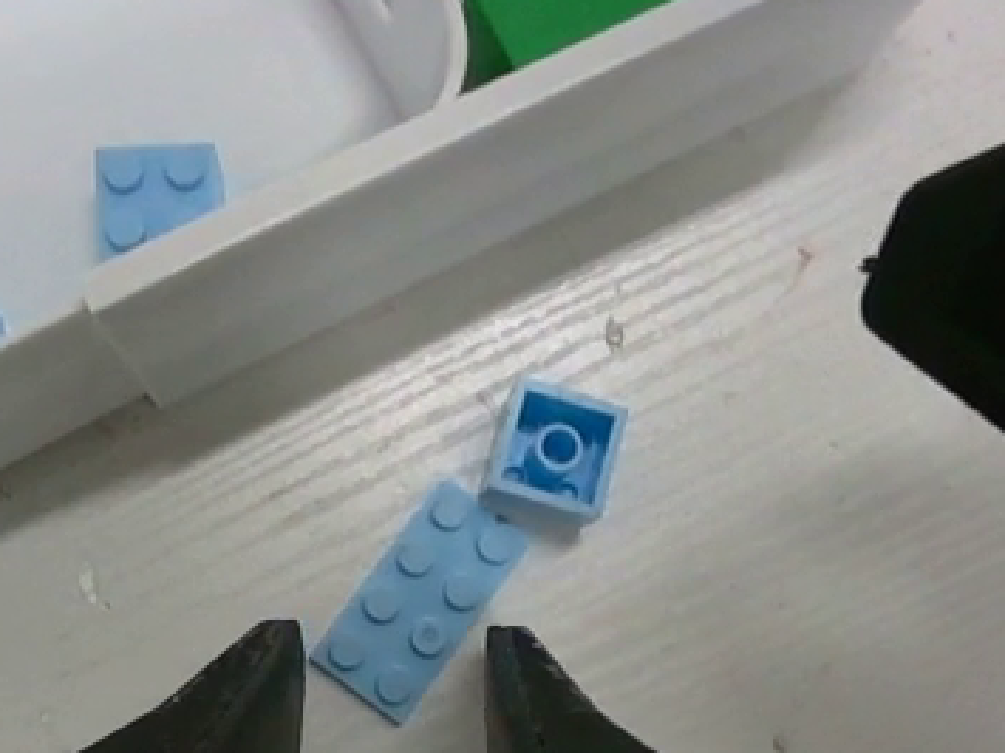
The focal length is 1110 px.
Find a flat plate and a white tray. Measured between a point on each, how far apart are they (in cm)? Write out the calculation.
Flat plate: pixel (420, 595), depth ≈ 15.5 cm
White tray: pixel (392, 188), depth ≈ 12.3 cm
Difference in the image plane ≈ 4.7 cm
Depth difference = 15.5 − 12.3 = 3.2 cm
Total distance = √(difference in the image plane² + depth difference²) = √(4.7² + 3.2²) = 5.7 cm
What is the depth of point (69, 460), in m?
0.15
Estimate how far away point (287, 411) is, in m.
0.16
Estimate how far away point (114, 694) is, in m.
0.15
